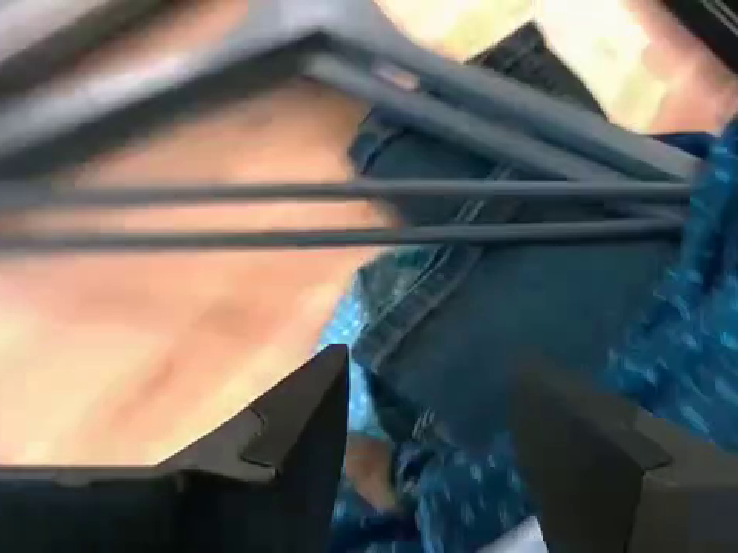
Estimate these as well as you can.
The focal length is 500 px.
> What is the distance between the camera and the point at column 9, row 386? Give it in m. Round it. Format: JSON
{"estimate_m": 0.22}
> What is the distance between the camera and the point at column 56, row 200? Give it in m. Round it. Format: JSON
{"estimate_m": 0.23}
> What is the distance between the camera and the point at column 23, row 500? Give it in m. Round it. Format: JSON
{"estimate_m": 0.04}
> What is the distance between the camera and the point at column 163, row 378? Give it in m. Round it. Format: JSON
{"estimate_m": 0.24}
